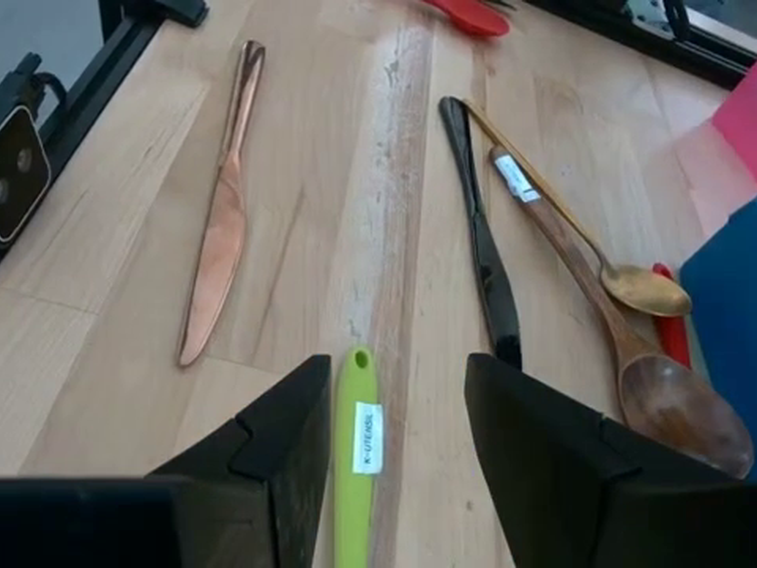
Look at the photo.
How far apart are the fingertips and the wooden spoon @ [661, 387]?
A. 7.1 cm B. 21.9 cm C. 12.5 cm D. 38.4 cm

B

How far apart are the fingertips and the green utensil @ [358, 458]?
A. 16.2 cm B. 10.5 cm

B

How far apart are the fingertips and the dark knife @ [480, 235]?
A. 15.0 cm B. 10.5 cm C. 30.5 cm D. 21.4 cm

D

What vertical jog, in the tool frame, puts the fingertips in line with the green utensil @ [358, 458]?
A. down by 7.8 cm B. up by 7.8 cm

A

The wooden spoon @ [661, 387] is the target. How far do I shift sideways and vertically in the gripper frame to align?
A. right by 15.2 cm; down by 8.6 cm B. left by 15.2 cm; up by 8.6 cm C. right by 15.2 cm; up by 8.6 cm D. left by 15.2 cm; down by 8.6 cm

A

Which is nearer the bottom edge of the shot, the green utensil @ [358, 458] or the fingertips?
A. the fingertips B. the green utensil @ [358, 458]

B

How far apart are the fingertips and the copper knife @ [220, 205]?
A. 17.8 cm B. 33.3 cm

A

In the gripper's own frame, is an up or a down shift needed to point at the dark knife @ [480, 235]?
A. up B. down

B

